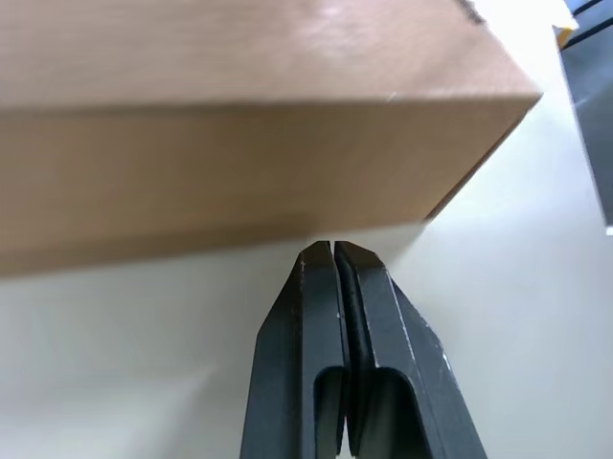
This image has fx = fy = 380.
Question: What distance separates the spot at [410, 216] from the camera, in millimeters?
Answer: 125

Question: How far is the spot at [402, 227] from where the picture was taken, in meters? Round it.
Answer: 0.13

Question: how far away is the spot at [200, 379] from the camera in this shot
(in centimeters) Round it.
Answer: 9

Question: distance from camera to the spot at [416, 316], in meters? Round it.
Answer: 0.07

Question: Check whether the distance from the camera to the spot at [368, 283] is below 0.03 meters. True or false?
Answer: False

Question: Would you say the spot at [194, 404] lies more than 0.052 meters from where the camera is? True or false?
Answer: True

